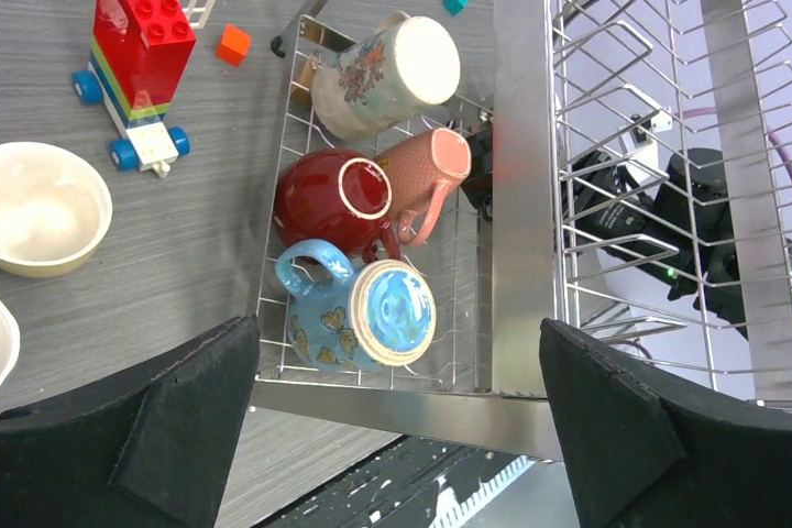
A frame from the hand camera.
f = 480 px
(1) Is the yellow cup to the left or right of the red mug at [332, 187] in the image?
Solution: left
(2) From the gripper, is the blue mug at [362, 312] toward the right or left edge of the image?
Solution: left
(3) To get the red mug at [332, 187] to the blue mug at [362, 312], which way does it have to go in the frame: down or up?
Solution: down
